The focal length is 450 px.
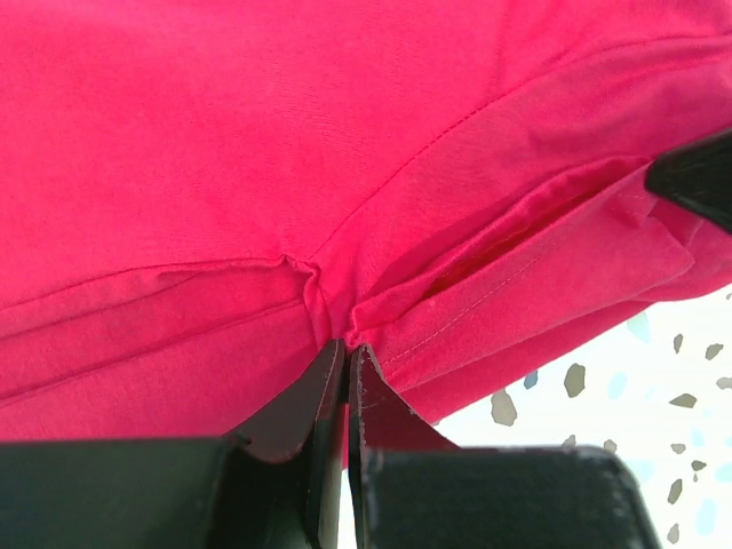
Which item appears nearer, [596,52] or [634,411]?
[596,52]

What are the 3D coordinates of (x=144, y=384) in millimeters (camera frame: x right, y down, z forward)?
(-78, 37, 152)

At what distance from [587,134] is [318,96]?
0.334ft

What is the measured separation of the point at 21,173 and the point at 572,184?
0.191 m

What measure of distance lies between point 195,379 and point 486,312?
0.354ft

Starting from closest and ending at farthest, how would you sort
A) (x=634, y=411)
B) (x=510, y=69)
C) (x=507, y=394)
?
(x=510, y=69) < (x=507, y=394) < (x=634, y=411)

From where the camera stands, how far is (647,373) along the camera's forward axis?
8.69 inches

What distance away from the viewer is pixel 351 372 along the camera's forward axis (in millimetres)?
116

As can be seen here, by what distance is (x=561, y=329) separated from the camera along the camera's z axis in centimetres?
19.0

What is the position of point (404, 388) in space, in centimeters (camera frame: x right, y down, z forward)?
(1.1, 4.0, 16.0)

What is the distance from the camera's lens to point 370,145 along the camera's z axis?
0.159 m

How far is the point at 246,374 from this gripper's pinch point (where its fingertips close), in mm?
40

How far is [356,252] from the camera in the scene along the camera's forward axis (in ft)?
0.514

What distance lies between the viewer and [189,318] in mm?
155

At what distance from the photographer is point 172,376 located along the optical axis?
0.503 feet

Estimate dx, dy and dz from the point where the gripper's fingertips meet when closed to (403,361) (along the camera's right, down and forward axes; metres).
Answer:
(0.019, 0.005, 0.010)

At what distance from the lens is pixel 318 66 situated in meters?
0.155

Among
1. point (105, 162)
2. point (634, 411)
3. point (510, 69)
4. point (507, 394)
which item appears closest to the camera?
point (105, 162)

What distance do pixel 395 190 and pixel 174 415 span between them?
0.111 meters

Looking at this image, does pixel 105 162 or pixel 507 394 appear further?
pixel 507 394

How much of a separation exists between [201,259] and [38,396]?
70 millimetres

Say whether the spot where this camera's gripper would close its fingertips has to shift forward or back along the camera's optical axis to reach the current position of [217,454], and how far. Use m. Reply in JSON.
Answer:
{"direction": "back", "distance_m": 0.115}

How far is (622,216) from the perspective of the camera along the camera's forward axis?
0.179 meters

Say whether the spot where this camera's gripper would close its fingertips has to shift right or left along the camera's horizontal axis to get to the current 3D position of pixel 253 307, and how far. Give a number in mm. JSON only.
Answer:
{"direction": "left", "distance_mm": 35}

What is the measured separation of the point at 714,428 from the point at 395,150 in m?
0.227

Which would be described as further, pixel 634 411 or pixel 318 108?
pixel 634 411

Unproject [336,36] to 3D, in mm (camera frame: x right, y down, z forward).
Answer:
(-13, -85, 156)
